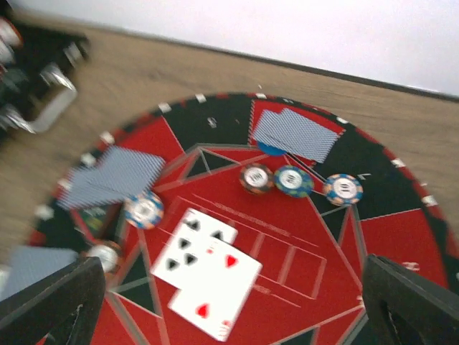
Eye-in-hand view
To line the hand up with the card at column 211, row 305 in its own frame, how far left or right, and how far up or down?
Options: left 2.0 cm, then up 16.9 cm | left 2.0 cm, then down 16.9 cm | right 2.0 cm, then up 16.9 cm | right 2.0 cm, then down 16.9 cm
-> left 2.0 cm, then down 16.9 cm
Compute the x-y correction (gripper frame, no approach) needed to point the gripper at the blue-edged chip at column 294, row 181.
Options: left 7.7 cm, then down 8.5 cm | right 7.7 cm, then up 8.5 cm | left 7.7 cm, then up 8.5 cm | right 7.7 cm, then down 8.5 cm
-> right 7.7 cm, then down 8.5 cm
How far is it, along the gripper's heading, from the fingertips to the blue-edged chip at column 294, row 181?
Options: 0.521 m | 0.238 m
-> 0.238 m
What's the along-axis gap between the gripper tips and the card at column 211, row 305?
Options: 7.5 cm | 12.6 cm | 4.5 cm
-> 12.6 cm
